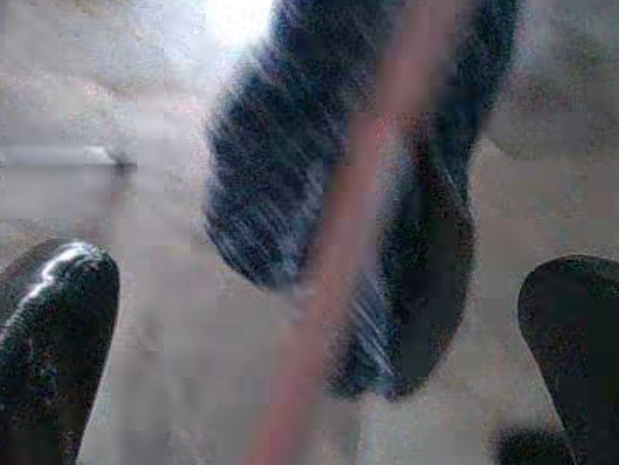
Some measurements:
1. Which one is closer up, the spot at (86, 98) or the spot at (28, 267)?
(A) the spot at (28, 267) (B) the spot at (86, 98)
(A) the spot at (28, 267)
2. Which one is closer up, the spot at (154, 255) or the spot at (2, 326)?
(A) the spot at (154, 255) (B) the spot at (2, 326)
(B) the spot at (2, 326)
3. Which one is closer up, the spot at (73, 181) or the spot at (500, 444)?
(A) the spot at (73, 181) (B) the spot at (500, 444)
(B) the spot at (500, 444)
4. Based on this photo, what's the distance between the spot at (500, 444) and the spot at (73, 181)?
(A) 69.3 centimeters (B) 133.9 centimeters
(A) 69.3 centimeters
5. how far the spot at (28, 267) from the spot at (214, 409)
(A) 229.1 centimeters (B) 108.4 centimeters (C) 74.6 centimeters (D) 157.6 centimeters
(C) 74.6 centimeters
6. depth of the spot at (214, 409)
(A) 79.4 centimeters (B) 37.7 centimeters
(A) 79.4 centimeters
